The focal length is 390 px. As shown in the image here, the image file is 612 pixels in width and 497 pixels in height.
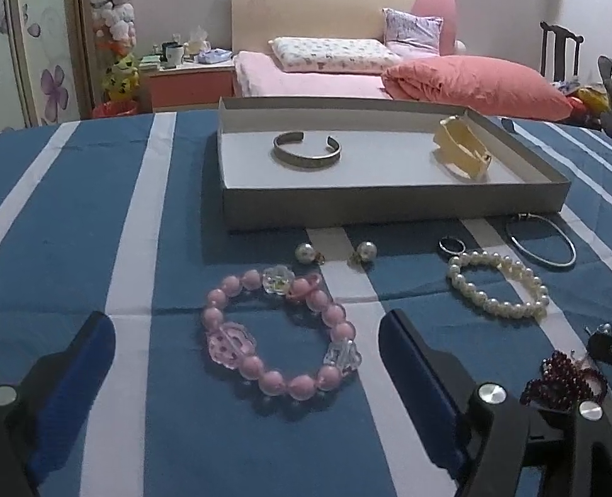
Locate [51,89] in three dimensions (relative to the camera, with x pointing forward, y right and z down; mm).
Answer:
(1362, -1136, -716)

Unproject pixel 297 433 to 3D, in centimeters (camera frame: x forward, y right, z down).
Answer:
(15.8, -0.1, 8.2)

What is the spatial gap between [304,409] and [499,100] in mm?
1405

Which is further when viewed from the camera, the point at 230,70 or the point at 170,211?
the point at 230,70

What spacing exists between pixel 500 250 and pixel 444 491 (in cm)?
19.3

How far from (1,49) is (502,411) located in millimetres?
1562

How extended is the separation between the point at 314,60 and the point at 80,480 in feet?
6.260

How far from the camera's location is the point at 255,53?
2.000 metres

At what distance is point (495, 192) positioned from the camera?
29.0 centimetres

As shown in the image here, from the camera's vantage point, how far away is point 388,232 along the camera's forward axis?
0.283m

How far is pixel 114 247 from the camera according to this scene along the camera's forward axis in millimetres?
241

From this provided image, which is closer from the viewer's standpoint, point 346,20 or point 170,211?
point 170,211

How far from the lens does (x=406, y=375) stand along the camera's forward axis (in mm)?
96

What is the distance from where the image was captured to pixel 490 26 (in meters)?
2.277

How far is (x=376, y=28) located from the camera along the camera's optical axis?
2.071m

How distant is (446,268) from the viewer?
256 mm
